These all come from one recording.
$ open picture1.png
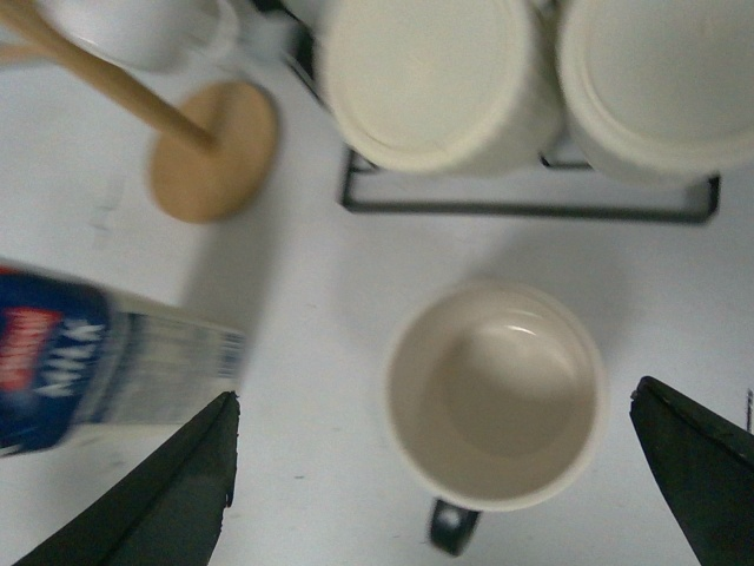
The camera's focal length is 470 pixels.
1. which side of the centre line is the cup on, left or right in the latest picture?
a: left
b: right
b
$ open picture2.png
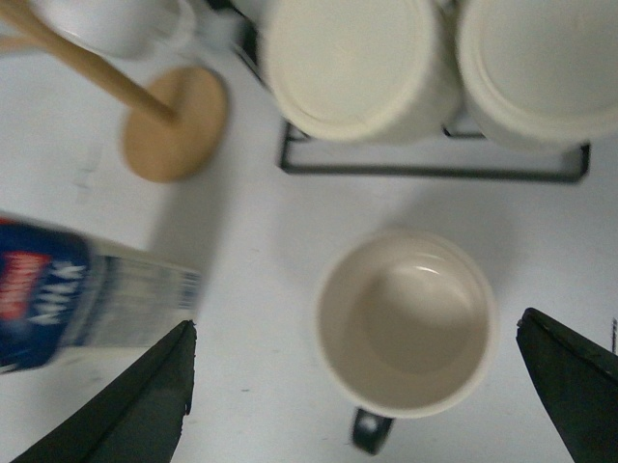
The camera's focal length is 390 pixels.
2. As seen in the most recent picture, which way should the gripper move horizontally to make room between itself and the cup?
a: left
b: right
a
